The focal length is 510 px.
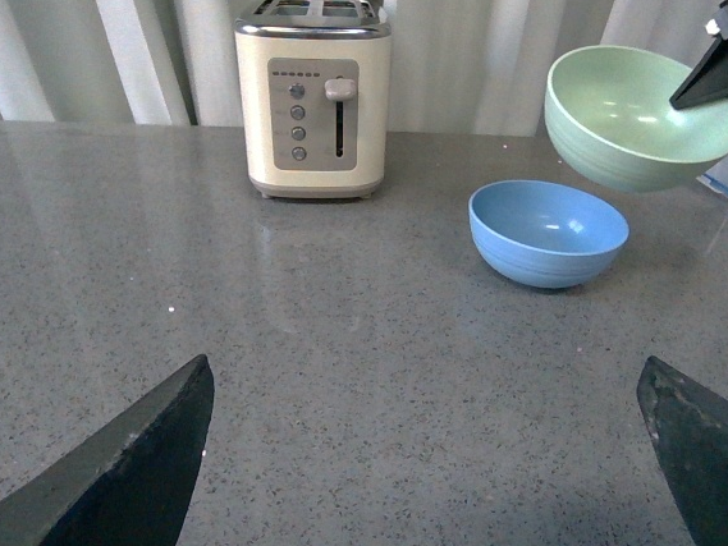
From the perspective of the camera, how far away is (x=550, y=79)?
38.5cm

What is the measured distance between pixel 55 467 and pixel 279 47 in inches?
17.86

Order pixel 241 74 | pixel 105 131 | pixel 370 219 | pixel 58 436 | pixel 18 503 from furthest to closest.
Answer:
pixel 105 131, pixel 370 219, pixel 241 74, pixel 58 436, pixel 18 503

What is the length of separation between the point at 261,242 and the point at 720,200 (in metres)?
0.55

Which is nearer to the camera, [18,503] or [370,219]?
[18,503]

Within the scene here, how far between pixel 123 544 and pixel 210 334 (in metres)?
0.32

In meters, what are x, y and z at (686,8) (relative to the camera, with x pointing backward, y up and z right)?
(-0.683, 0.364, 0.443)

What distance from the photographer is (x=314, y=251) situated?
0.48m

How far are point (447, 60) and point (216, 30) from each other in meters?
0.32

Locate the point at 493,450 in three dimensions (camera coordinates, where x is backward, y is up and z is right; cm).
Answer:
(-29.9, -10.4, 7.6)

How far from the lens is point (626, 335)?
0.39 m

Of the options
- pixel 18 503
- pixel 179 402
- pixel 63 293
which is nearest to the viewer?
pixel 18 503

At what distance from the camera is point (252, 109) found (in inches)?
19.52

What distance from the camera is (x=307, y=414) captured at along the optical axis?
31.7cm

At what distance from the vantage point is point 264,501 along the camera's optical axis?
0.880 feet

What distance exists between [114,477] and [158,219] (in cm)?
49.6

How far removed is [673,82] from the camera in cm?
41.8

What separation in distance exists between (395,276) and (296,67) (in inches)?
8.43

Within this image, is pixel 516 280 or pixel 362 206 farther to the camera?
pixel 362 206

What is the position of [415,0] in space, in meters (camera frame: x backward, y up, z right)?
(-0.660, 0.357, 0.067)

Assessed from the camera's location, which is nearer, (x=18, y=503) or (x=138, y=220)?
(x=18, y=503)

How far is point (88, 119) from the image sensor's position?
2.561 ft

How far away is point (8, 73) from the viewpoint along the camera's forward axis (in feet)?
2.34
